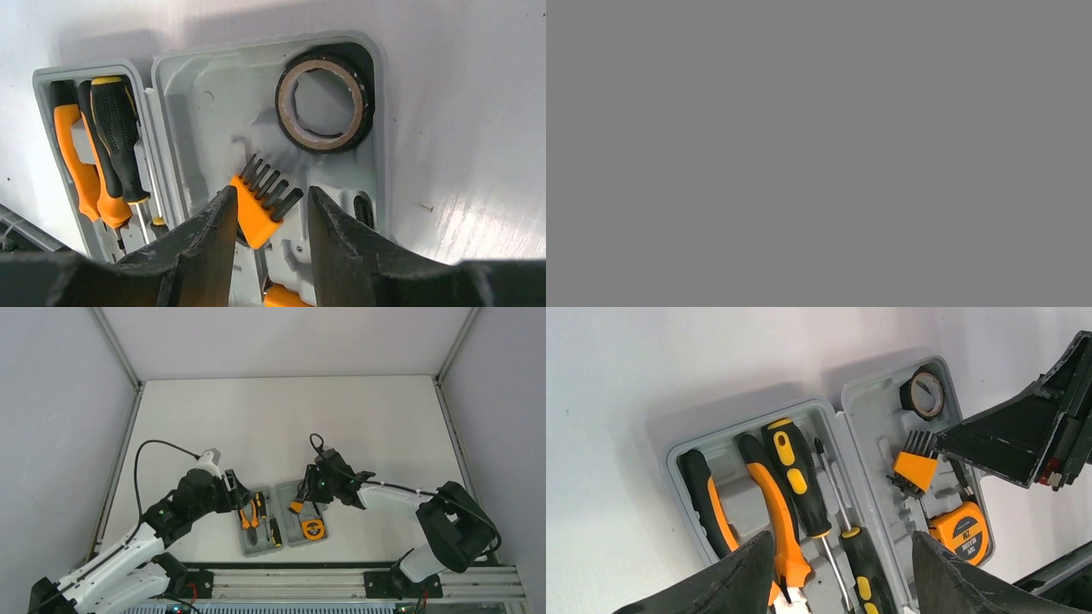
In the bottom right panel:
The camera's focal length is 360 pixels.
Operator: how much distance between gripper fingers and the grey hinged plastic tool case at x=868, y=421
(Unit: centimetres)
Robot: roughly 17.0 centimeters
